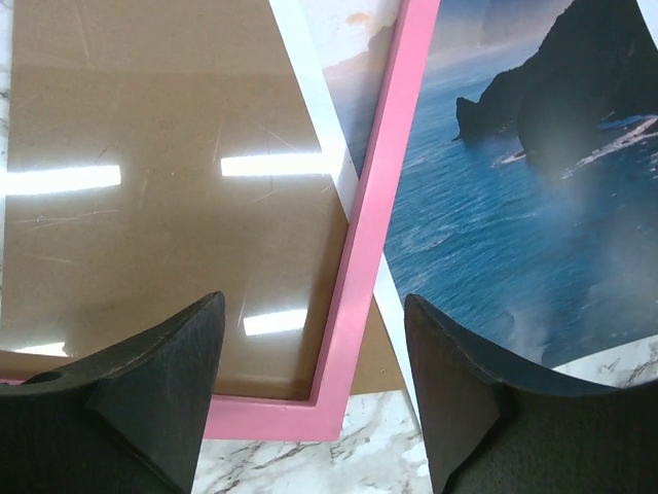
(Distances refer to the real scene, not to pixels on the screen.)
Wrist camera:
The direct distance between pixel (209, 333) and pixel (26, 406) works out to 7.7 centimetres.
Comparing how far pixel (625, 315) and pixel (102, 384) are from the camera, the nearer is pixel (102, 384).
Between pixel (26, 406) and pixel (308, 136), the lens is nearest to pixel (26, 406).
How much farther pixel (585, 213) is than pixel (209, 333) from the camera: 22.2 centimetres.
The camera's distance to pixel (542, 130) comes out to 32.1 centimetres.
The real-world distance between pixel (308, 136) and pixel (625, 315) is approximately 36.1 centimetres.
